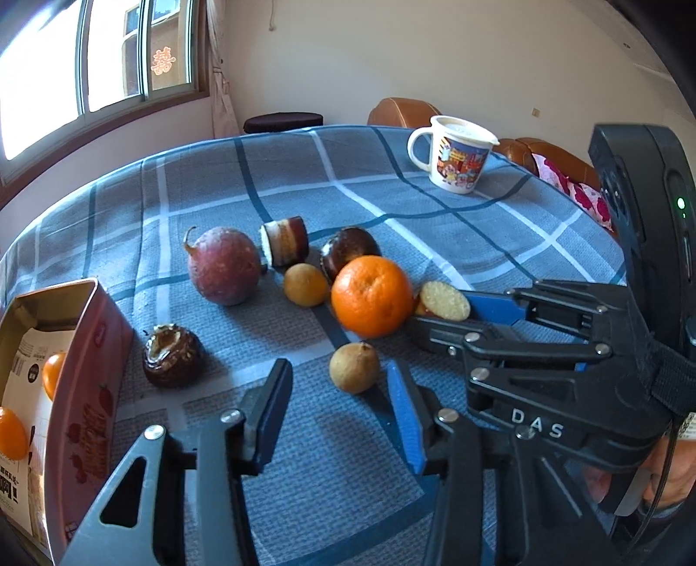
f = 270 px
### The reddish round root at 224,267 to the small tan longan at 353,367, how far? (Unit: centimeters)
9.0 centimeters

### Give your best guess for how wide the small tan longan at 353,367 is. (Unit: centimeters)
2.6 centimeters

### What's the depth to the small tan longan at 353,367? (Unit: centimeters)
12.3 centimeters

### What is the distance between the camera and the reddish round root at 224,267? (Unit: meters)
0.141 meters

